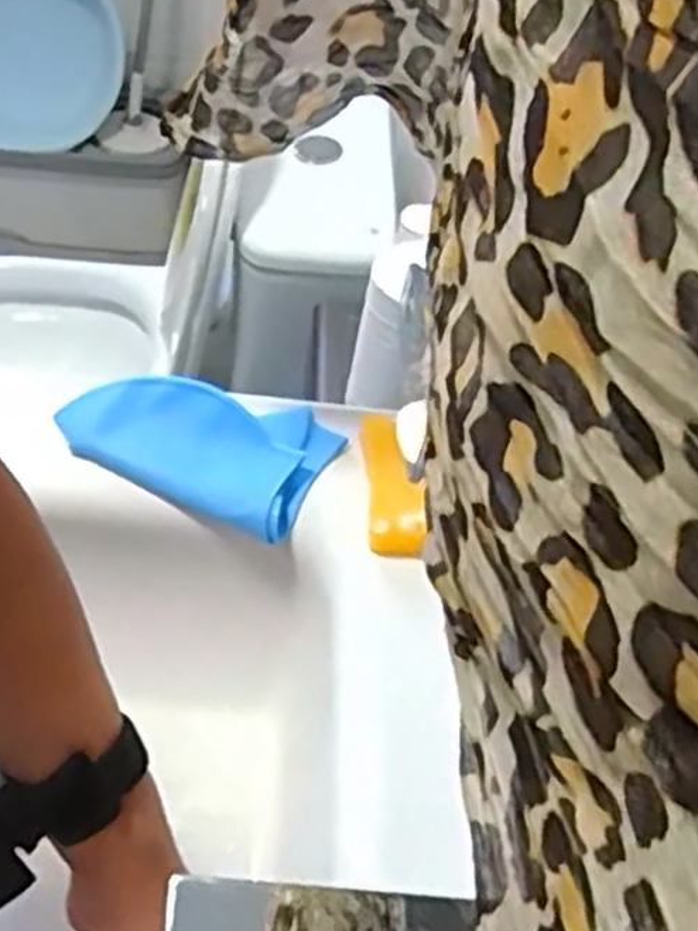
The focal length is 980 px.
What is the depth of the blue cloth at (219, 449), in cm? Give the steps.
Edges: (63, 405), (307, 496)
Real size ≈ 18.8 cm
Size in the image = √((307 - 63)² + (496 - 405)²) = 260 px
Distance = focal length · real size / size in the image = 980 · 18.8 / 260 = 70.9 cm
